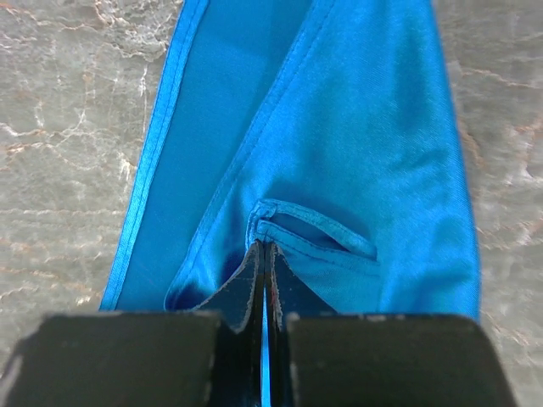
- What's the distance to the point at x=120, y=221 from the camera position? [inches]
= 6.8
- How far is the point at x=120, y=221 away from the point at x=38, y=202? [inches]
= 1.8
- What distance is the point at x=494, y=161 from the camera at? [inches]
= 5.7
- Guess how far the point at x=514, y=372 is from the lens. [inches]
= 7.2
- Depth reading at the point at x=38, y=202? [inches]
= 6.8
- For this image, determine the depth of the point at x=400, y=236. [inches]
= 6.3
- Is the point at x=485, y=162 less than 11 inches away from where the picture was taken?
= yep
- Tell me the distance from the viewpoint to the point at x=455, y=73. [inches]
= 5.3
